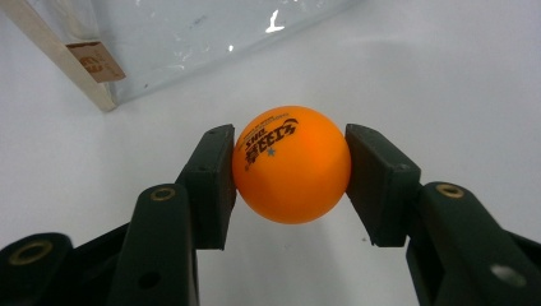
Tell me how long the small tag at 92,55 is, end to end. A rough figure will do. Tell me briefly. The physical length of the small tag at 92,55 comes to roughly 1 inch.
